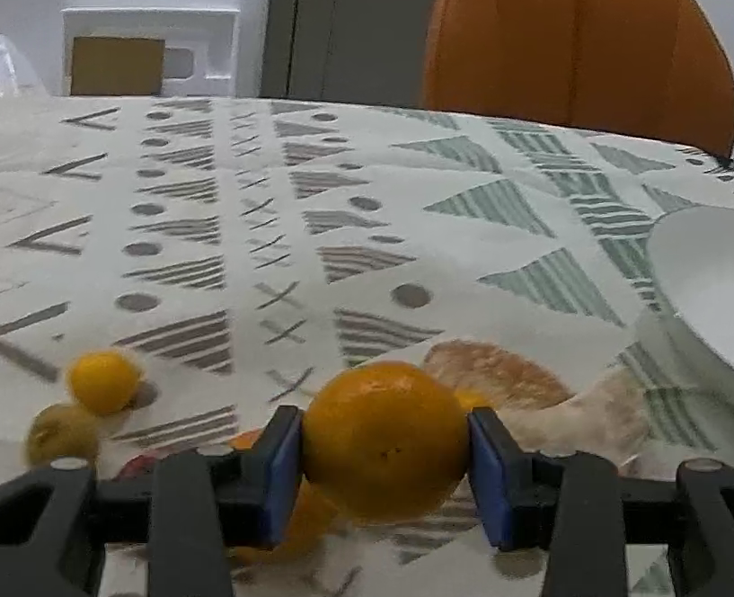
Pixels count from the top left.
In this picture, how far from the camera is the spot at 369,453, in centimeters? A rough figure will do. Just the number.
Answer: 13
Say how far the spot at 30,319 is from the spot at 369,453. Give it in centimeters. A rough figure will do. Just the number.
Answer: 19
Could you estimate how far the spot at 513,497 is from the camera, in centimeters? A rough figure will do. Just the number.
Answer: 10
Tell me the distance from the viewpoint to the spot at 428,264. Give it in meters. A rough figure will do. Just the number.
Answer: 0.34
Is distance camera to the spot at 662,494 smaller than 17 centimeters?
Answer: Yep
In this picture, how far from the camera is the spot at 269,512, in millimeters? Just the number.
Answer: 101
